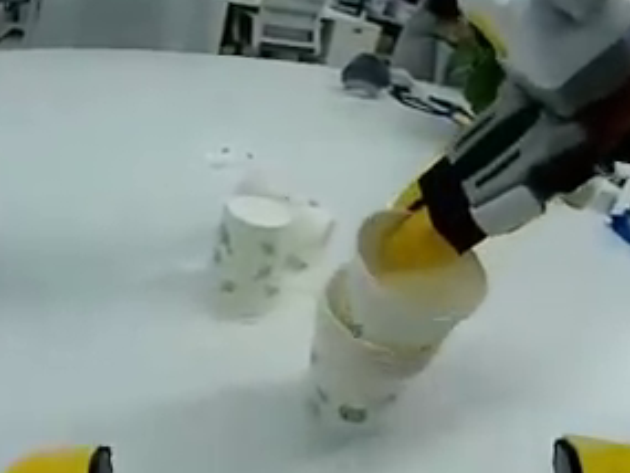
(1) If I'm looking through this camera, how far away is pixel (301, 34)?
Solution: 2.938 m
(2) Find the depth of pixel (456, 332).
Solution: 0.414 m
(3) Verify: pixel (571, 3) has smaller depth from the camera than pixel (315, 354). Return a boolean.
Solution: true
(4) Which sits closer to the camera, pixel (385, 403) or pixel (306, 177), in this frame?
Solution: pixel (385, 403)
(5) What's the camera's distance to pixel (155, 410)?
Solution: 0.276 m
